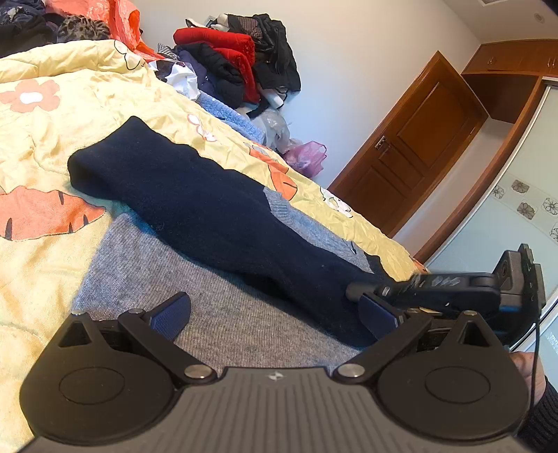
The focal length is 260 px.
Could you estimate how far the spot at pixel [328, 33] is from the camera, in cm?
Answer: 166.2 cm
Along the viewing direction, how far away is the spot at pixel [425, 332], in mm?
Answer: 78 mm
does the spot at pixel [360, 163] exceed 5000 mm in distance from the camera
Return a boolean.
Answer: False
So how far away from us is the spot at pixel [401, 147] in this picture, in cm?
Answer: 209.9 cm
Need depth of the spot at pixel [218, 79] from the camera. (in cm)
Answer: 123.0 cm
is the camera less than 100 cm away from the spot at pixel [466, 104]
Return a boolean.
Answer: False
